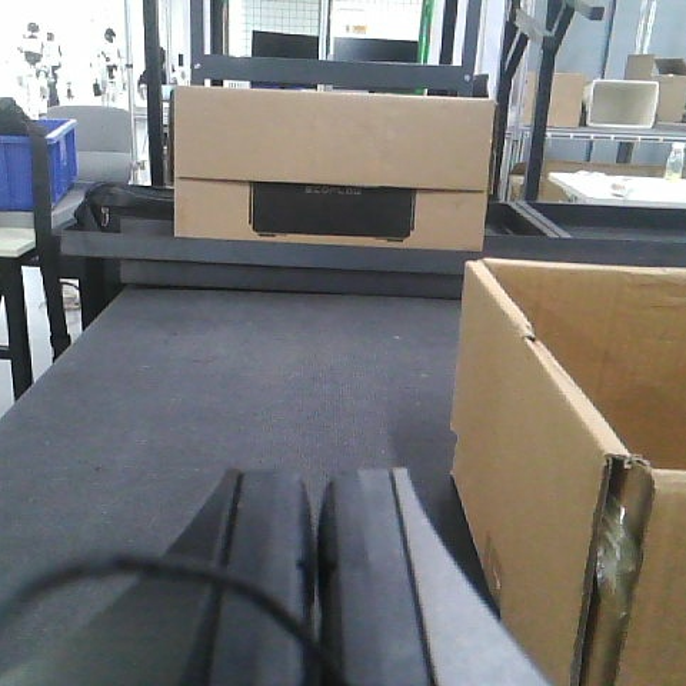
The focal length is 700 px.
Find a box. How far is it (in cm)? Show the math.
Position in the image: (276, 165)
Edge pixels: (175, 160), (488, 175)
Size in pixels = √((488 - 175)² + (175 - 160)²) = 313 px
True size ≈ 44.4 cm
Depth = focal length · true size / size in pixels = 700 · 44.4 / 313 = 99.3 cm
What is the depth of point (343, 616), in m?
0.071
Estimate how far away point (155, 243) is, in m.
1.022
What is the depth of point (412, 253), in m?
1.026
